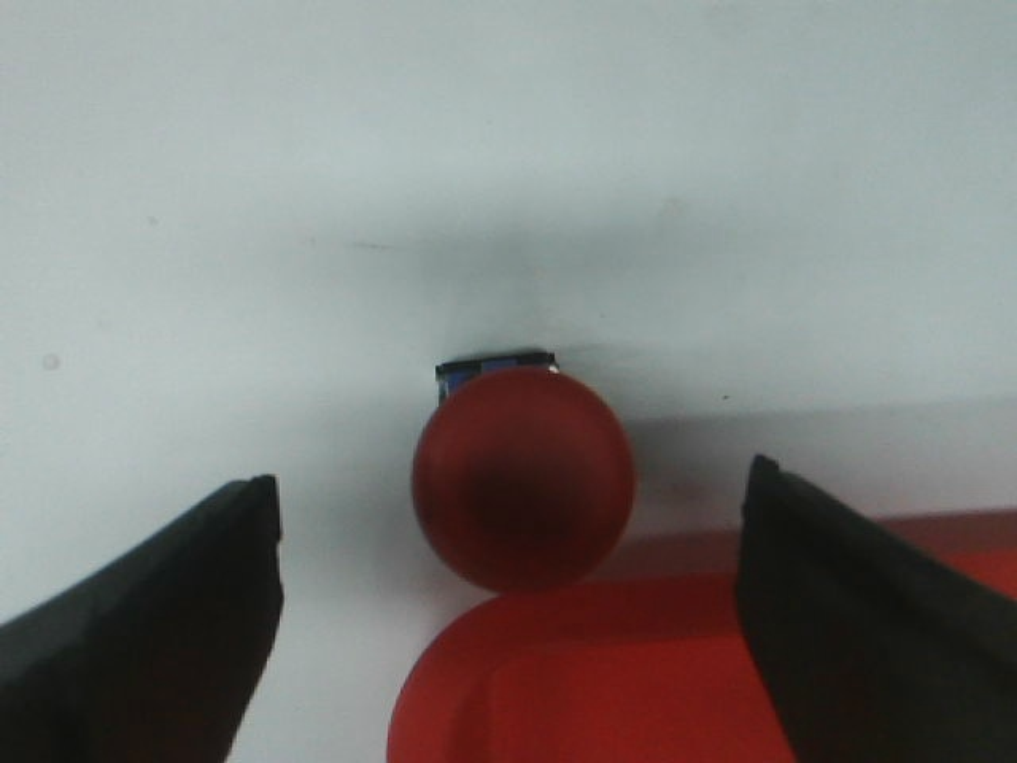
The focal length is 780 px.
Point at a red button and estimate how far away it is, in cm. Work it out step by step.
Location: (525, 476)
Edge pixels: (523, 367), (523, 588)
Apparent span = 588 - 367 = 221 px
True span ≈ 3.8 cm
Depth = focal length * true span / apparent span = 780 * 3.8 / 221 = 13.4 cm
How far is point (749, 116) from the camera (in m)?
0.214
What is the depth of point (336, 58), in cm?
20.6
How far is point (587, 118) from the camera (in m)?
0.211
